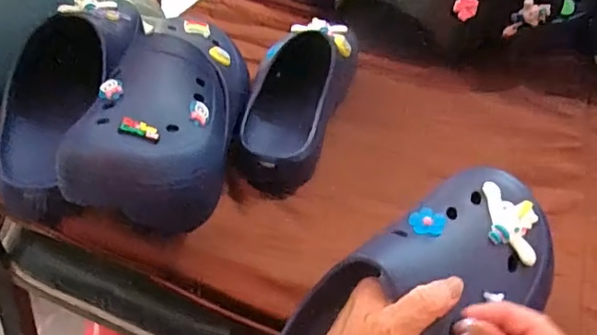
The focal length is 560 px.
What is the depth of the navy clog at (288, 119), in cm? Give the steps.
Edge pixels: (325, 20), (255, 189)
Physical size ≈ 19.3 cm
Apparent size = √((325 - 255)² + (189 - 20)²) = 183 px
Distance = focal length × physical size / apparent size = 560 × 19.3 / 183 = 59.1 cm
